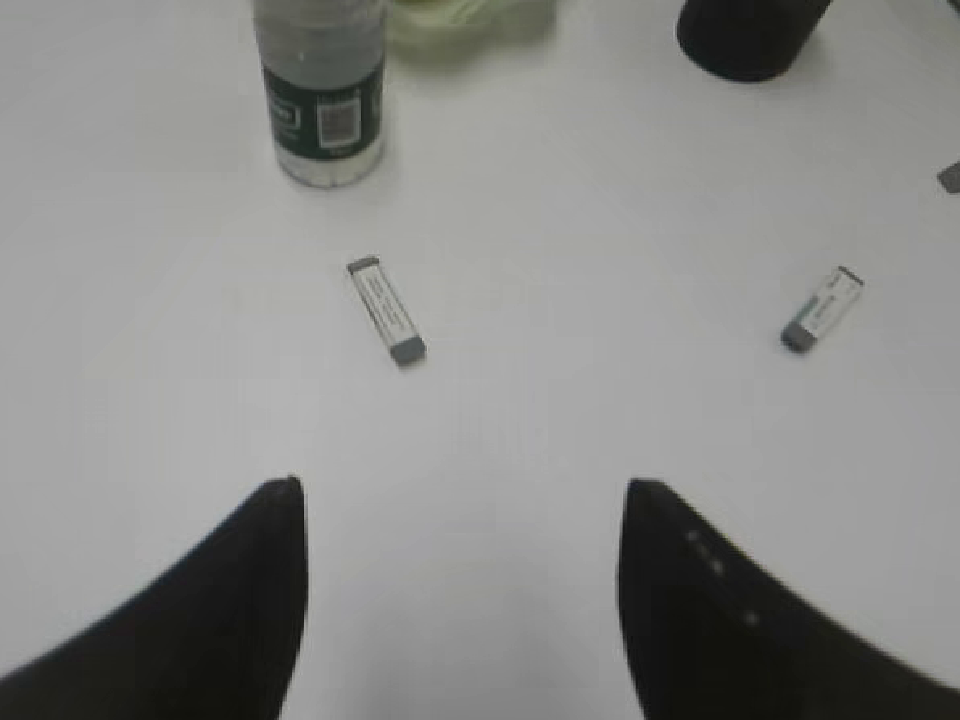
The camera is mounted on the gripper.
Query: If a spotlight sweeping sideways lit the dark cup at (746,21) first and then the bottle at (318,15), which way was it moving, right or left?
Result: left
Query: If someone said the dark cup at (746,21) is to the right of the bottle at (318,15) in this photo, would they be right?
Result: yes
